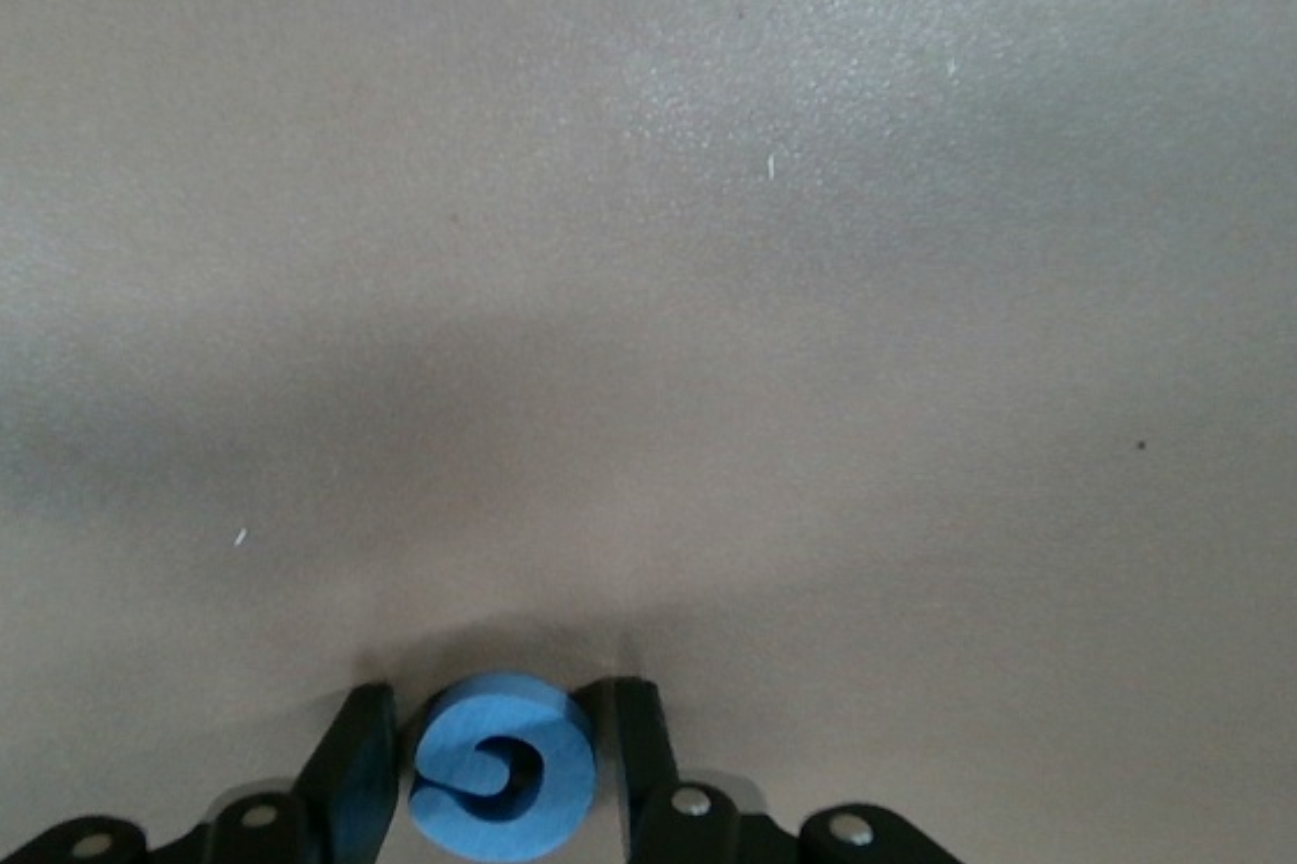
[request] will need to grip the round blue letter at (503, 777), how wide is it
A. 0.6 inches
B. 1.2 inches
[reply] B
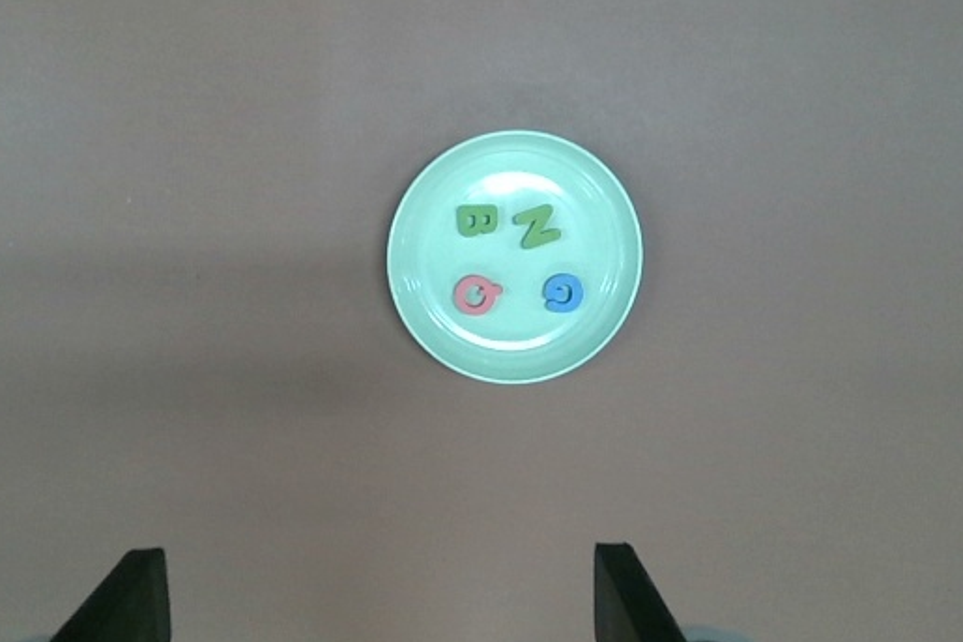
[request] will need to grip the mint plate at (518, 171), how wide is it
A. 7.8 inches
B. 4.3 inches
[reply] A
